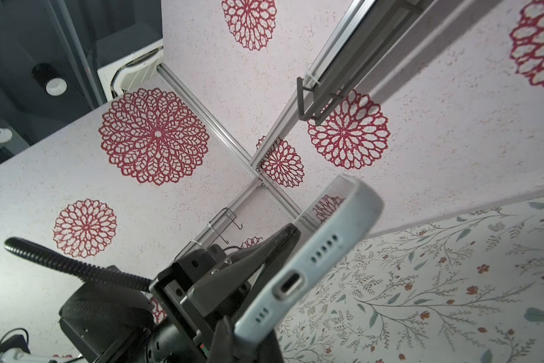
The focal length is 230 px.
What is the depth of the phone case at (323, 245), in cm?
7.6
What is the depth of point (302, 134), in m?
0.69
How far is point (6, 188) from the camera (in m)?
0.69
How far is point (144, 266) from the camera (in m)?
0.73
